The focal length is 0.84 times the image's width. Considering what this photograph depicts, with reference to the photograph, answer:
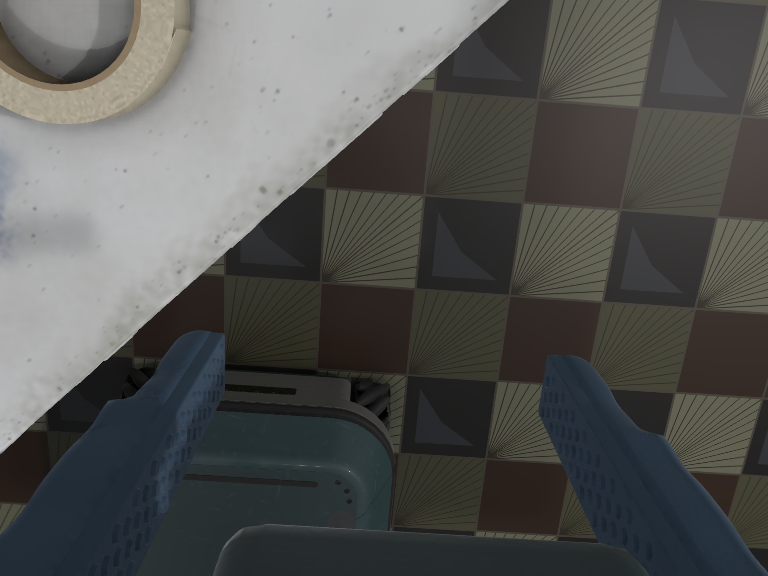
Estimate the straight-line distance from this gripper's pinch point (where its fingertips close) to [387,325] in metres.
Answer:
1.024

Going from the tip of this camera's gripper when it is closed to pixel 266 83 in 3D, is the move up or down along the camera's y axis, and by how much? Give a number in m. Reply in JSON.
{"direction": "up", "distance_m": 0.124}

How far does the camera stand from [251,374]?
1.147 m

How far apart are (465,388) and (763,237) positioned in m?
0.588

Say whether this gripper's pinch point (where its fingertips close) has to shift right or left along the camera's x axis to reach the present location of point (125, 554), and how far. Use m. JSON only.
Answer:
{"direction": "left", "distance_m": 0.040}

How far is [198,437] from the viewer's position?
14.2 centimetres

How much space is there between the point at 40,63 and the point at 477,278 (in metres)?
0.909

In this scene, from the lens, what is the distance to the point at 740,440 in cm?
127.0

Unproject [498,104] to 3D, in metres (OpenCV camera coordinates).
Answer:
(0.188, -0.301, 1.069)

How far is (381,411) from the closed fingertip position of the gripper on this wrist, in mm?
981

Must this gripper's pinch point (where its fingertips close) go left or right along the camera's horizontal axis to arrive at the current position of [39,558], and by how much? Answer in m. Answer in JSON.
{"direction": "left", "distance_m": 0.045}

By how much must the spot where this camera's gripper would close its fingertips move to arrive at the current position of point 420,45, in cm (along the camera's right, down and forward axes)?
(1.8, -14.2, 15.5)

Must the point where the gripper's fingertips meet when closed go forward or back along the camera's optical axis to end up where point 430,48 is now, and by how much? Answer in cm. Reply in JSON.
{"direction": "forward", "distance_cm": 15.5}

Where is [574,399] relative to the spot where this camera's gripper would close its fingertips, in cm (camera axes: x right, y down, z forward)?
(4.1, 0.3, -2.4)

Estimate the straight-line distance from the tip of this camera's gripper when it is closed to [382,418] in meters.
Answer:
0.980

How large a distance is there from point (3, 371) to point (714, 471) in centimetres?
130.4

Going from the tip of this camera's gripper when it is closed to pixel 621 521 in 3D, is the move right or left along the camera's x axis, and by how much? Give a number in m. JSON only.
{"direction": "right", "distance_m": 0.041}

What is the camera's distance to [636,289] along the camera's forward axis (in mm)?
1171

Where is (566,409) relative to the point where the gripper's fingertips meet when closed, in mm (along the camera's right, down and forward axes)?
(41, 6, -20)

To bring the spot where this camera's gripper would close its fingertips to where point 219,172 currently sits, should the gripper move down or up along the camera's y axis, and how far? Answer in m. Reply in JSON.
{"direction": "up", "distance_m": 0.082}
